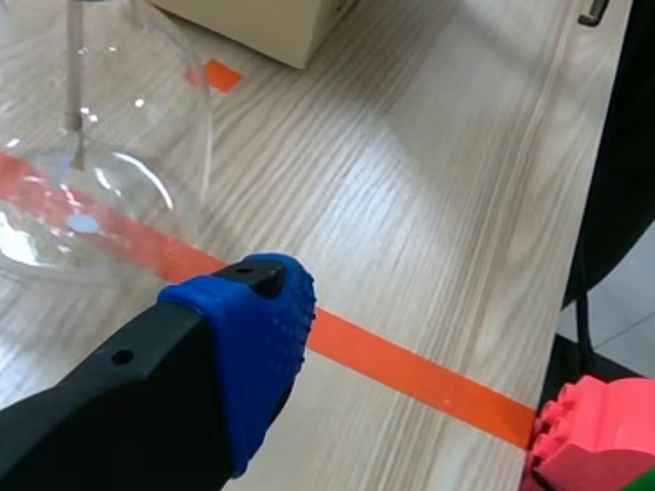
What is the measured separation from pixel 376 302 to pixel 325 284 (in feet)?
0.08

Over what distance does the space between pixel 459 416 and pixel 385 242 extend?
9.1 centimetres

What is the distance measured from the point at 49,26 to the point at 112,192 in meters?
0.06

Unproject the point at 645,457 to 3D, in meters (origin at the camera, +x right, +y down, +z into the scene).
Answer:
(0.113, 0.076, 0.238)

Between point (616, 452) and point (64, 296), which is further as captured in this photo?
point (64, 296)

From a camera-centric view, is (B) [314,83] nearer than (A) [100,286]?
No

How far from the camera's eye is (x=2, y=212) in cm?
24.2

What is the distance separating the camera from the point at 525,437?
0.28 metres

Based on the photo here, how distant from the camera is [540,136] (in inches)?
16.32

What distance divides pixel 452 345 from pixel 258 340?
8.02 inches

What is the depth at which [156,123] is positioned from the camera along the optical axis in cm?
24.5

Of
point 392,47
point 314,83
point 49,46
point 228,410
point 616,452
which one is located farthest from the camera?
point 392,47

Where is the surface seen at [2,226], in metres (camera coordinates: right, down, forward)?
(-0.104, -0.006, 0.247)

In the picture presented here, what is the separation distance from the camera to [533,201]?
0.38m

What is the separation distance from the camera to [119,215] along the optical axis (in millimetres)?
254

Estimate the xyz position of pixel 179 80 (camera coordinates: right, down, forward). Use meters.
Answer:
(-0.049, -0.055, 0.249)

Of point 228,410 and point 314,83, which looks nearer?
point 228,410

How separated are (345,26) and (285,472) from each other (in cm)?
28.2

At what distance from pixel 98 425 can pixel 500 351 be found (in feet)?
0.81

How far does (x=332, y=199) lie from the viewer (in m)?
0.34

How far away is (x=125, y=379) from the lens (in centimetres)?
8.8

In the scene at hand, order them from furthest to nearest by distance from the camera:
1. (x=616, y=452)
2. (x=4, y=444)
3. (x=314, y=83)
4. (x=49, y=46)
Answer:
(x=314, y=83)
(x=616, y=452)
(x=49, y=46)
(x=4, y=444)

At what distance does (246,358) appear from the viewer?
0.363 ft
